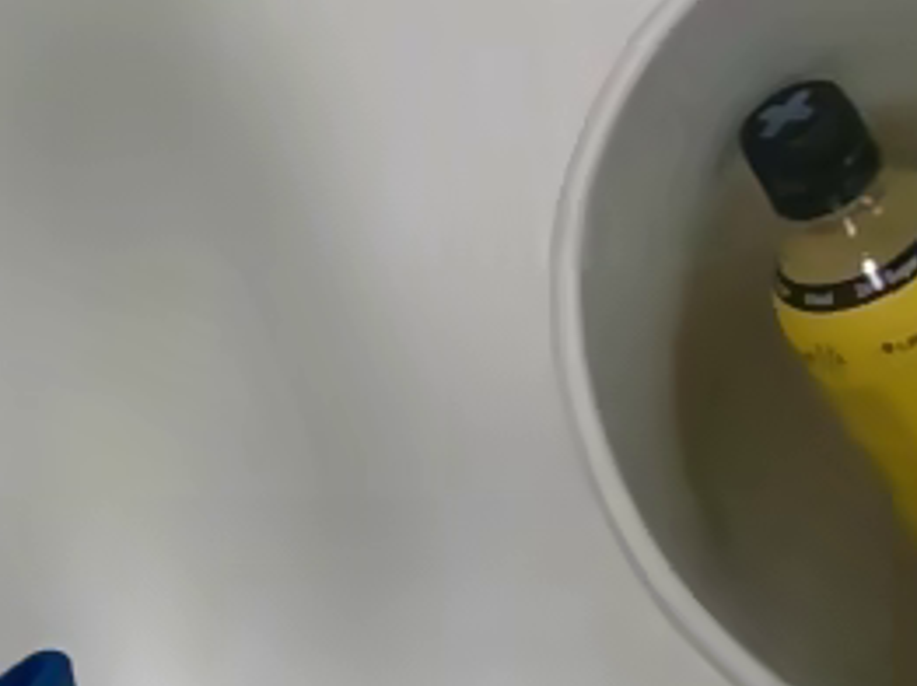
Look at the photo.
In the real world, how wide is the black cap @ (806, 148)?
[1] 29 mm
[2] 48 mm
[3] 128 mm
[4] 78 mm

[1]

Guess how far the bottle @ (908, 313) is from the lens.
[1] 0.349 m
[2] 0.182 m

[1]

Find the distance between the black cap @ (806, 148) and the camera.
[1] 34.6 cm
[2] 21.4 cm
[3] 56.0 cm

[1]

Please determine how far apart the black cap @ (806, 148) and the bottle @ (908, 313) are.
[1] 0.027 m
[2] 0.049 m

[2]

